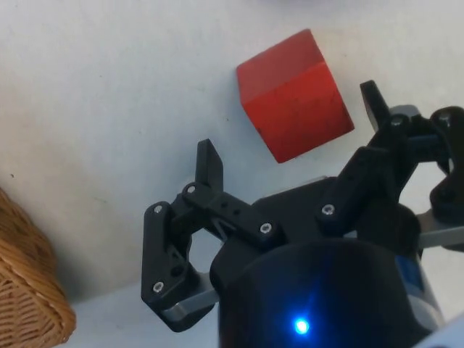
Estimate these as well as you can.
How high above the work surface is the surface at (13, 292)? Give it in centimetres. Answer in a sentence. Its height is 2.0 cm.
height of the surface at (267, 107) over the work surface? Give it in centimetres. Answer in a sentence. Its height is 5.1 cm.
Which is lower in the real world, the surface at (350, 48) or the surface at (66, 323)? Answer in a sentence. The surface at (350, 48) is lower.
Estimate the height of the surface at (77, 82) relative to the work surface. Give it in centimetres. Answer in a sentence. It's 0.0 cm up.
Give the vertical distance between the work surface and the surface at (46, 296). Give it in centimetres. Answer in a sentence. Its height is 6.7 cm.
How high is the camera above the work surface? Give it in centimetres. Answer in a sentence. The camera is at 26.2 cm.
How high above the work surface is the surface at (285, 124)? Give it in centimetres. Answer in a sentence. It's 5.0 cm up.
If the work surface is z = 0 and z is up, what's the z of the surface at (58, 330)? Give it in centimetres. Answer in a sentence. Its height is 6.9 cm.
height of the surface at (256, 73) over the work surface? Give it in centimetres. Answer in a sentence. Its height is 2.4 cm.
